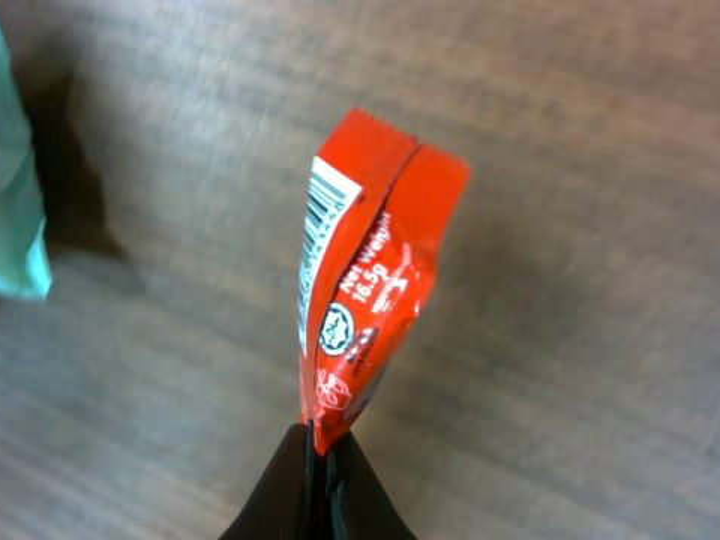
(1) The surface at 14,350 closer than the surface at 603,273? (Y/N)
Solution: N
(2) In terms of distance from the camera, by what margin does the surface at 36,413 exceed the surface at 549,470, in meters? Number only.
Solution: 0.028
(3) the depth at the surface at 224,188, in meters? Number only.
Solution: 0.137
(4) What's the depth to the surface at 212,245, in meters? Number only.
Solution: 0.139
